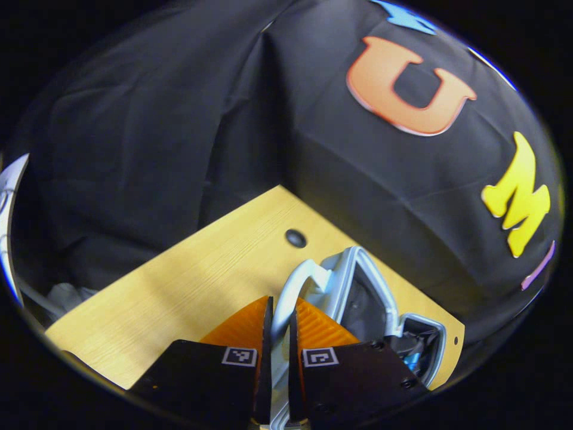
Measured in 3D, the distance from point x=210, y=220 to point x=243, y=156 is 26.8 cm.
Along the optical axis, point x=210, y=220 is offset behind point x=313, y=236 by 17.8 cm.
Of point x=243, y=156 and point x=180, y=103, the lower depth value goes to point x=180, y=103.
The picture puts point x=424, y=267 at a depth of 40.4 cm.
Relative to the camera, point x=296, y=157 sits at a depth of 43.5 cm.
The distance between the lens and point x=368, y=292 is 22.5 cm.
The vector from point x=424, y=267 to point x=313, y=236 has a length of 34.4 cm.
